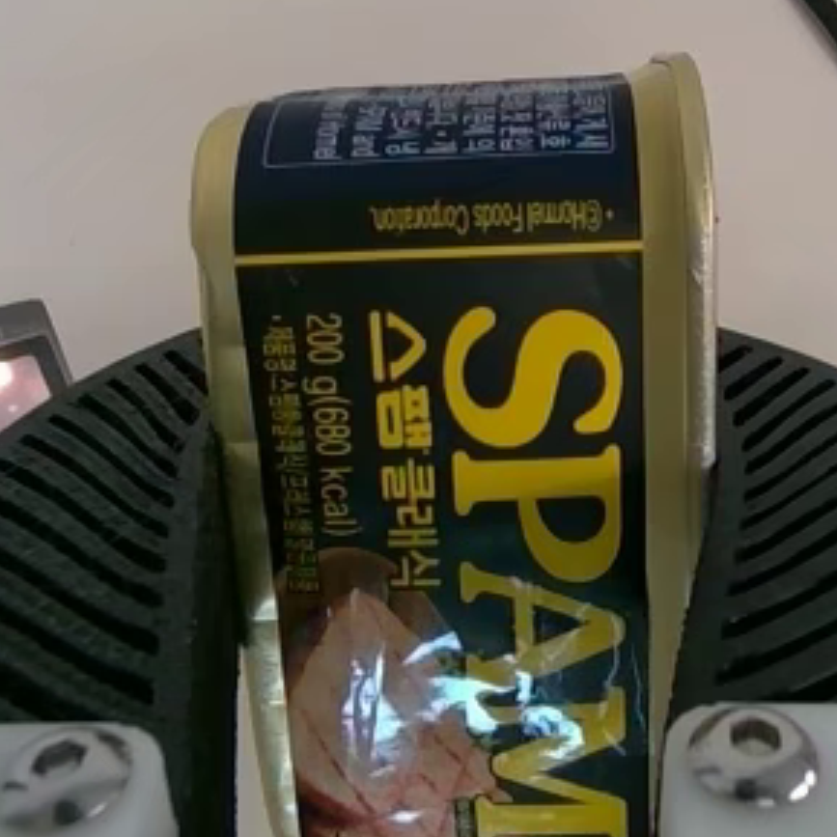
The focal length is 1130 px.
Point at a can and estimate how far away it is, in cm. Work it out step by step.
Pixel: (461, 317)
Opposite edges: (233, 507), (712, 460)
Apparent span = √((712 - 233)² + (507 - 460)²) = 481 px
Actual span ≈ 4.7 cm
Distance = focal length · actual span / apparent span = 1130 · 4.7 / 481 = 11.0 cm
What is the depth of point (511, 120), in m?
0.111
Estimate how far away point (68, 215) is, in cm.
34.0
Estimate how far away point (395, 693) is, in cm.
11.4
